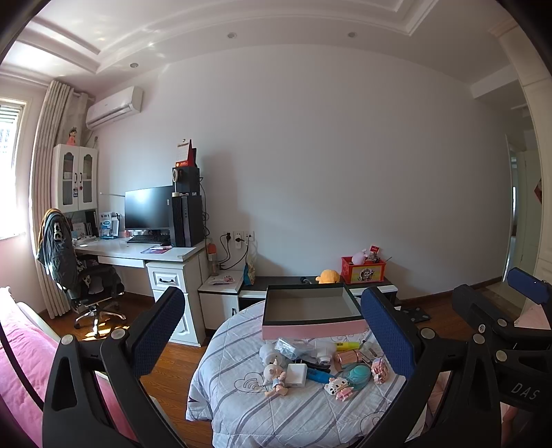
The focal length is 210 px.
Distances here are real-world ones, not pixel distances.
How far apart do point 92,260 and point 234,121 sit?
1.661m

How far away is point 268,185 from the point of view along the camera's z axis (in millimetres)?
1648

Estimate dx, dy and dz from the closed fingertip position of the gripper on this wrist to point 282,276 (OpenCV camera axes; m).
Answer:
(0.093, 0.380, 1.597)

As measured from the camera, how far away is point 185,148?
1403 millimetres

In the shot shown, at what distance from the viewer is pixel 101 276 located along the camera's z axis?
4.353 ft

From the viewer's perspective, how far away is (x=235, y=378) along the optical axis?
35.6 centimetres

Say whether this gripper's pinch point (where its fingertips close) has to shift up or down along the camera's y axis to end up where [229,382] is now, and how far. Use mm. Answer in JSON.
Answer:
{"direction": "down", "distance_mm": 285}

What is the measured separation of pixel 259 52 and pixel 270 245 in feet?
5.885

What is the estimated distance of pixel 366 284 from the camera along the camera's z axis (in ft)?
4.792

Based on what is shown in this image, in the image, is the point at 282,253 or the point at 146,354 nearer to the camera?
the point at 146,354

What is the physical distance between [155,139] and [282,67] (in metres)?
1.336

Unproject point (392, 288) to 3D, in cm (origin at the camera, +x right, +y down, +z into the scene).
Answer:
(90.0, 46.1, 134.6)

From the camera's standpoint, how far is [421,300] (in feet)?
5.511

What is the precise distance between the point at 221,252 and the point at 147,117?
4.980ft

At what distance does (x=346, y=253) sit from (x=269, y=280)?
670 mm

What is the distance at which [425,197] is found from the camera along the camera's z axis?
5.138 ft

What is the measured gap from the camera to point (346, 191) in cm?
161.5

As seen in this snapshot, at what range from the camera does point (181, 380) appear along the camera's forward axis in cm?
96.6

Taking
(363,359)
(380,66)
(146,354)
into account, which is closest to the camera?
(146,354)

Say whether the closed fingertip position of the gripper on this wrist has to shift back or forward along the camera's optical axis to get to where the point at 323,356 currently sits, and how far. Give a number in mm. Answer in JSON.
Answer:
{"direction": "forward", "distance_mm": 263}

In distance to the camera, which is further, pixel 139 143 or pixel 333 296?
pixel 139 143

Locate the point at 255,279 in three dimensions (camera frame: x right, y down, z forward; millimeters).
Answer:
(-122, 427, 1682)

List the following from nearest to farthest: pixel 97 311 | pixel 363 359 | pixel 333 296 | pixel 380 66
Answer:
pixel 363 359 → pixel 333 296 → pixel 97 311 → pixel 380 66

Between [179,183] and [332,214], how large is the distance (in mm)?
1185

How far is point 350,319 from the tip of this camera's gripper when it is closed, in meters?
0.466

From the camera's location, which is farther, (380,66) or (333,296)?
(380,66)

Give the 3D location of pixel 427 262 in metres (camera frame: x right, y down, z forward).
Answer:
(1.519, 0.352, 1.635)
